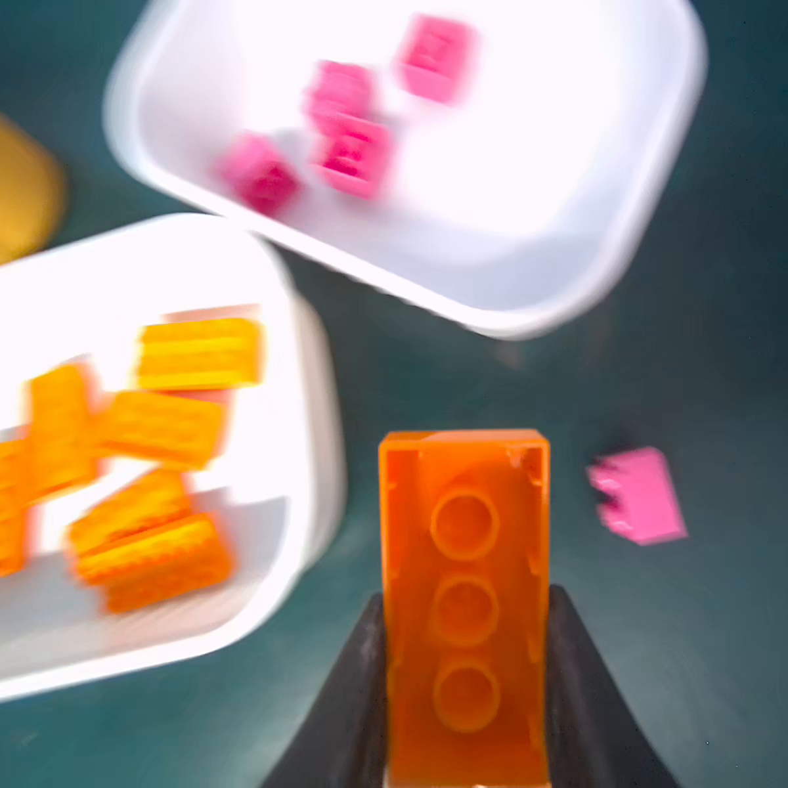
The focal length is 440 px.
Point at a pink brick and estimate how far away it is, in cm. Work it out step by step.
Position in the image: (436, 50)
Edge pixels: (401, 50), (466, 65)
Size in the image = sqrt((466 - 401)^2 + (65 - 50)^2) = 67 px
Actual size ≈ 3.6 cm
Distance from the camera = focal length * actual size / size in the image = 440 * 3.6 / 67 = 23.6 cm
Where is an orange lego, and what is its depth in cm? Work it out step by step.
Position in the image: (462, 482)
Edge pixels: (385, 608), (547, 608)
Size in the image = 547 - 385 = 162 px
Actual size ≈ 3.1 cm
Distance from the camera = focal length * actual size / size in the image = 440 * 3.1 / 162 = 8.4 cm
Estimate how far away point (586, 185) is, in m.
0.235
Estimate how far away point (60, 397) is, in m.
0.240
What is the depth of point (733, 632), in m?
0.193
